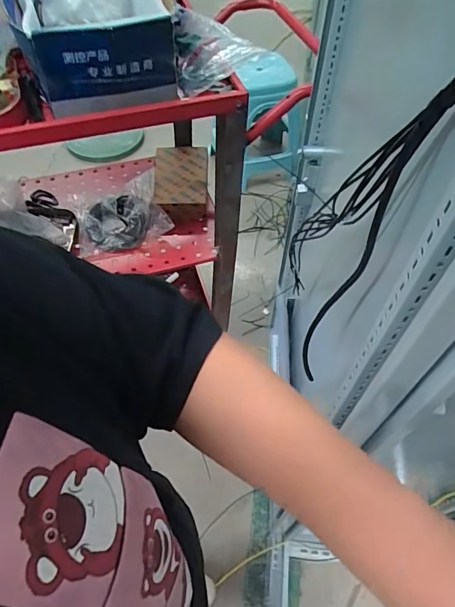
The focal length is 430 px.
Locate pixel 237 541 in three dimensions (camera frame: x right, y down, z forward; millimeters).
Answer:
(27, 653, 1190)

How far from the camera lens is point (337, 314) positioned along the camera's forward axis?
0.495 m

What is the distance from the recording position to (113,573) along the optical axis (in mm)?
187

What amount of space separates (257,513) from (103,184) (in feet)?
3.227

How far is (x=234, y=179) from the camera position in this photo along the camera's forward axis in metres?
0.816

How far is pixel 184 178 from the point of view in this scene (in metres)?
1.030

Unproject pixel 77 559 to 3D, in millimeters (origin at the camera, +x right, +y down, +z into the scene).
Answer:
(-61, 104, 176)

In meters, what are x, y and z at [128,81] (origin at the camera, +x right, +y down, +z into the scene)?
(-0.144, -0.322, 0.630)

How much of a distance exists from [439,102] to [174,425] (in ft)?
0.937

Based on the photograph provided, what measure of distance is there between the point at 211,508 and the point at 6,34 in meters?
1.165

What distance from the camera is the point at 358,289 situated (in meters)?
0.447

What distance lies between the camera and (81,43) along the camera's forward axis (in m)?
0.589

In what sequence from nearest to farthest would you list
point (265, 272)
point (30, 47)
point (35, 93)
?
point (30, 47)
point (35, 93)
point (265, 272)

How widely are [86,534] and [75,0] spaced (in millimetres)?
797

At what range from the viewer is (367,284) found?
17.27 inches

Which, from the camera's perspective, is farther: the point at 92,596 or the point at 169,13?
the point at 169,13

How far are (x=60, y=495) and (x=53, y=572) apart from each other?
27 millimetres

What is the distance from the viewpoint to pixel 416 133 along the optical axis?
11.84 inches

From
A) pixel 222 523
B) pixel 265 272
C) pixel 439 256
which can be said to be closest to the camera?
pixel 439 256

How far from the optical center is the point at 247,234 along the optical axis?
1.782m

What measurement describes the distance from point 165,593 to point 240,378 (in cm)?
13.0

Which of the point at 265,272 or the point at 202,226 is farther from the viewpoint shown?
the point at 265,272

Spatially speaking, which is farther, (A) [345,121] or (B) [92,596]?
(A) [345,121]
